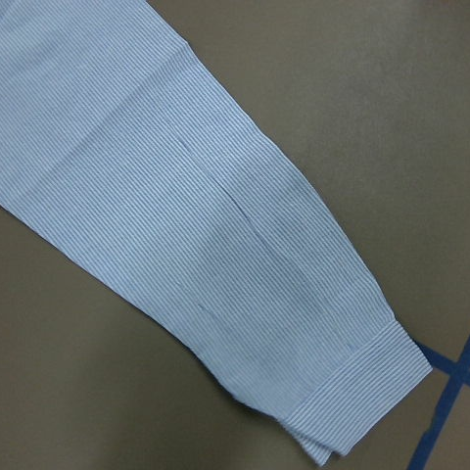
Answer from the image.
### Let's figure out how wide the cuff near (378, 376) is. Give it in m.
0.043

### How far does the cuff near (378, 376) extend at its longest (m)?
0.095

